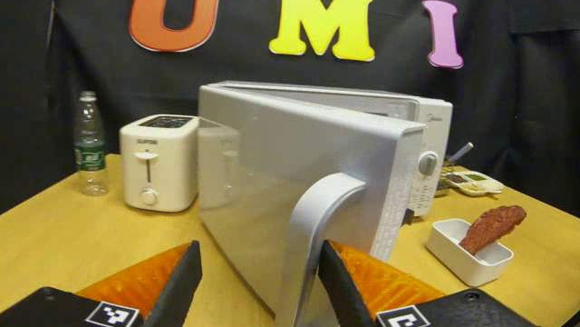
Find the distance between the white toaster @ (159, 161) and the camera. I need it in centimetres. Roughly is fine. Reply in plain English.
Seen from the camera, the white toaster @ (159, 161) lies at a depth of 43cm.
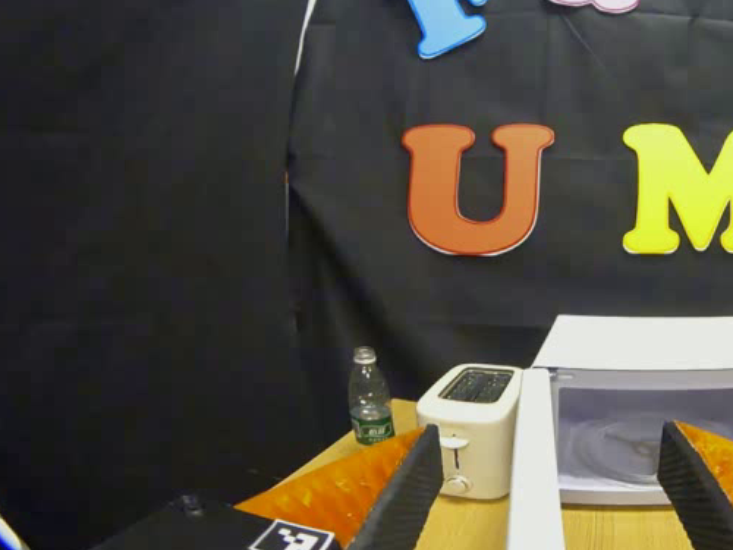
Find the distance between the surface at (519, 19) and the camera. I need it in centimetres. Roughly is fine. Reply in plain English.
Seen from the camera, the surface at (519, 19) lies at a depth of 84cm.
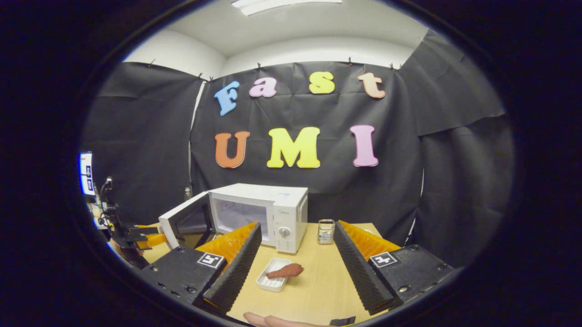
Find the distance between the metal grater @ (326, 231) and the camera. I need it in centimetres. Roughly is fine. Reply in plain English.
Seen from the camera, the metal grater @ (326, 231) lies at a depth of 62cm.
